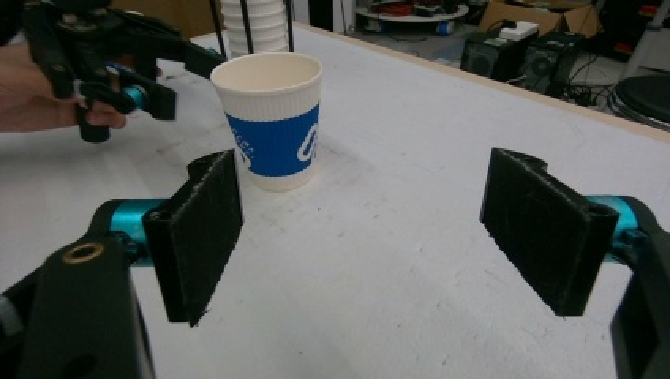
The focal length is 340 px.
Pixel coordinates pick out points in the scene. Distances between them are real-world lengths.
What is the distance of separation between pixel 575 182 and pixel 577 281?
0.26 m

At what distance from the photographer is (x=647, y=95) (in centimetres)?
87.9

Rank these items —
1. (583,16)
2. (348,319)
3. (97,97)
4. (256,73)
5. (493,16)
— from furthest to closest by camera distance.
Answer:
(493,16) → (583,16) → (256,73) → (97,97) → (348,319)

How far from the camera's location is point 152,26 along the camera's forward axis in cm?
29.1

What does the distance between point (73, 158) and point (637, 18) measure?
9.399ft

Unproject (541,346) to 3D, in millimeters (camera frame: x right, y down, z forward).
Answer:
(110, 84, 182)

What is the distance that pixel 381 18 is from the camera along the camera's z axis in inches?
108.79

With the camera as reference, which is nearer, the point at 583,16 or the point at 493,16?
the point at 583,16

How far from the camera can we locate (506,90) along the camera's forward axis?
0.42m

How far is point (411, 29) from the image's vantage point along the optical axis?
2912 mm

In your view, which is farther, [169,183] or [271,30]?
[271,30]

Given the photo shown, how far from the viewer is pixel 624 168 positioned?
0.985 feet

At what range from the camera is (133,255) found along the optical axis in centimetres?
7.7

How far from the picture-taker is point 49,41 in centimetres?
22.5

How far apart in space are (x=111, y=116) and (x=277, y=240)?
0.633ft

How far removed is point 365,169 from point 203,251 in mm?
230

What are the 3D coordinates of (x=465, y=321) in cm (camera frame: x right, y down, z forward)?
(7.4, 7.5, 19.4)

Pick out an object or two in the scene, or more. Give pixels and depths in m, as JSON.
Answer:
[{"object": "cup", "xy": [272, 119], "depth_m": 0.234}]
